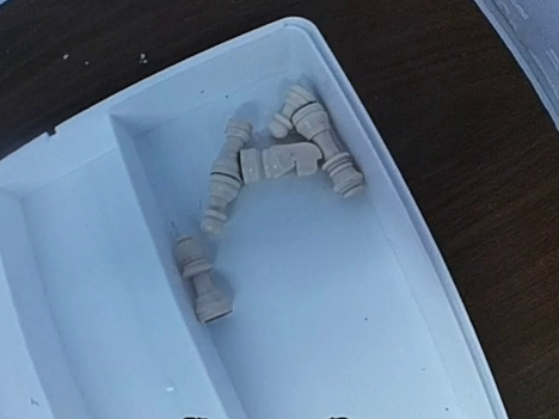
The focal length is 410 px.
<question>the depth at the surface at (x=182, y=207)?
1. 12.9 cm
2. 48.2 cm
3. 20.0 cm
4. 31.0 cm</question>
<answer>3.</answer>
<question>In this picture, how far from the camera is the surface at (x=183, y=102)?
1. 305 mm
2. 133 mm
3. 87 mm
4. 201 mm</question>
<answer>4.</answer>
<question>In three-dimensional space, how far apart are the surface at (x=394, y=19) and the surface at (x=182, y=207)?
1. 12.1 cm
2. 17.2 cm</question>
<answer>2.</answer>
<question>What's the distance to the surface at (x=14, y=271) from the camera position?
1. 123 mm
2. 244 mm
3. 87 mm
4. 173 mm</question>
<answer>4.</answer>
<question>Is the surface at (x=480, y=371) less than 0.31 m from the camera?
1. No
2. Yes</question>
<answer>2.</answer>
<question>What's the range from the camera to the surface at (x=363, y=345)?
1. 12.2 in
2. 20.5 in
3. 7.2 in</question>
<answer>3.</answer>
